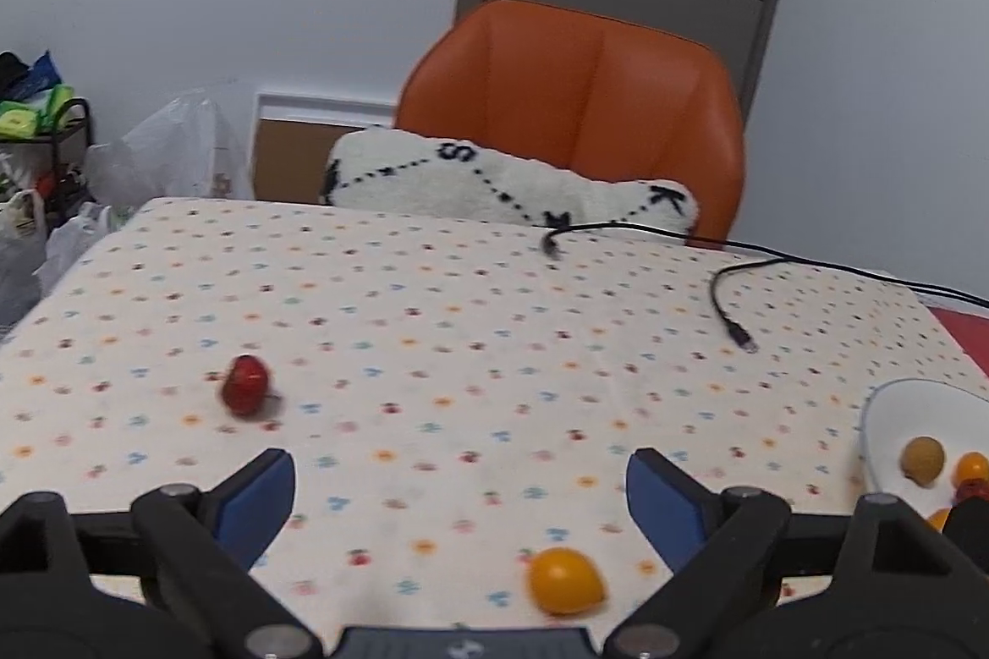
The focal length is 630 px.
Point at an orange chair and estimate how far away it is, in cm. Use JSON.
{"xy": [581, 91], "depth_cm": 83.6}
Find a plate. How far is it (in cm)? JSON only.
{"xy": [894, 413], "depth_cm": 29.1}
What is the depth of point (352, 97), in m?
1.576
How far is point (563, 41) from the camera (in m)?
0.823
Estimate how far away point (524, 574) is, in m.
0.220
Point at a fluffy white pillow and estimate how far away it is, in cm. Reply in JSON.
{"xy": [513, 180], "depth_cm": 76.8}
